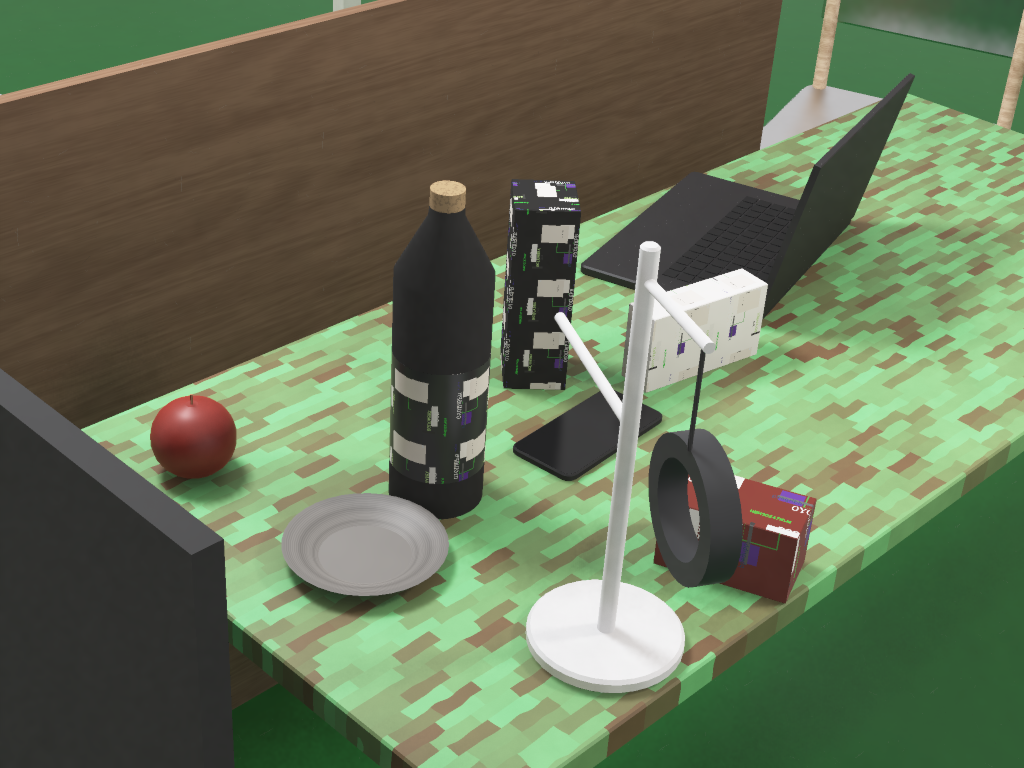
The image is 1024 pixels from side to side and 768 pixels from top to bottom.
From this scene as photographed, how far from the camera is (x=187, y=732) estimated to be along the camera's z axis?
871 millimetres

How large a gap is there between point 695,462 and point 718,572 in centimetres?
8.0

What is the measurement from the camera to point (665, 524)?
117.3 centimetres

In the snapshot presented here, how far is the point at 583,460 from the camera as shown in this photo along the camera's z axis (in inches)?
60.29

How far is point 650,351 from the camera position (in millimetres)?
1631

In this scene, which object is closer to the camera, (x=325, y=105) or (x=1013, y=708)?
(x=325, y=105)

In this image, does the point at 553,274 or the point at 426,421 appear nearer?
the point at 426,421

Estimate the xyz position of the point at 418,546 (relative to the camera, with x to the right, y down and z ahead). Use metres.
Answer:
(-0.083, 0.144, 1.404)

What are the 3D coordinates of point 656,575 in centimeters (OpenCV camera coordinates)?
(12.7, 16.9, 140.1)

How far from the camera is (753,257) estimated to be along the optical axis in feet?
6.27

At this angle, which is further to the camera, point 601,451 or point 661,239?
point 661,239

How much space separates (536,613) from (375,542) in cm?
17.3

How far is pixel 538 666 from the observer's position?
50.84 inches

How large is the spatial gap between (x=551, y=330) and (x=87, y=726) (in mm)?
756

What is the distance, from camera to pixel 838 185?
1.81 metres

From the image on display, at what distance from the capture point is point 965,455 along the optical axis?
1593 mm

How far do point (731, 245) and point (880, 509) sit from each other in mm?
522
